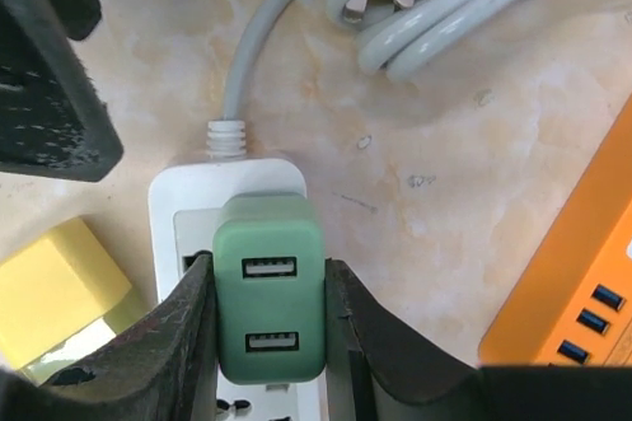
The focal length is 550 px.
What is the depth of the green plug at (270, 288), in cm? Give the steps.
Actual size ≈ 2.4 cm
Opposite edges: (217, 289), (324, 288)
Apparent size = √((324 - 217)² + (289 - 288)²) = 107 px
Distance from the camera = focal length × actual size / apparent size = 550 × 2.4 / 107 = 12.3 cm
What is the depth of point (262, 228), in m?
0.123
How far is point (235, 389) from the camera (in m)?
0.176
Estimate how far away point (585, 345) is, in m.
0.184
